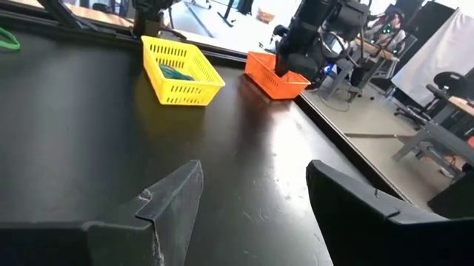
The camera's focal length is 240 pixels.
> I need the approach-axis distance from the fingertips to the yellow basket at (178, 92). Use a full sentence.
The along-axis distance from the fingertips to the yellow basket works out to 300 mm.
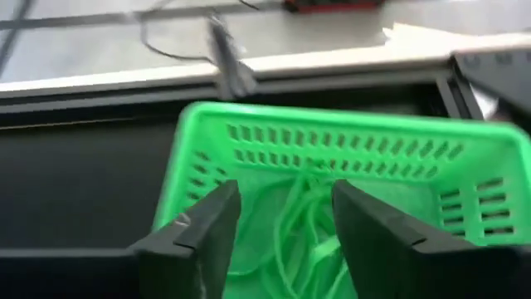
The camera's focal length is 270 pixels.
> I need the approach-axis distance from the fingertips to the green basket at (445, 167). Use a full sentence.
The along-axis distance from the fingertips to the green basket works out to 43 mm.
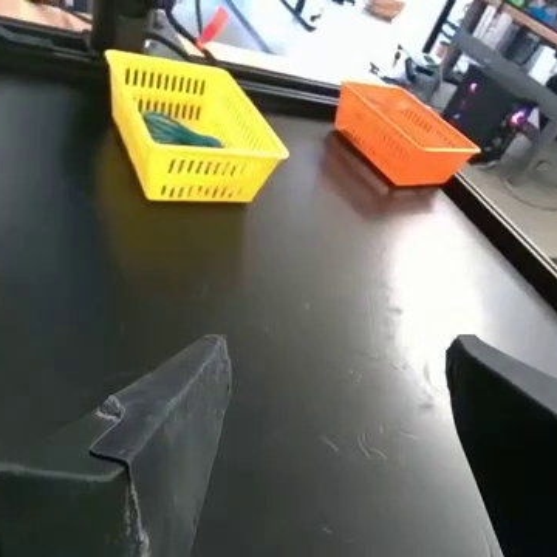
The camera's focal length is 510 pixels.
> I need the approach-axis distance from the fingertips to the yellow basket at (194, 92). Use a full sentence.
The along-axis distance from the fingertips to the yellow basket works out to 425 mm.
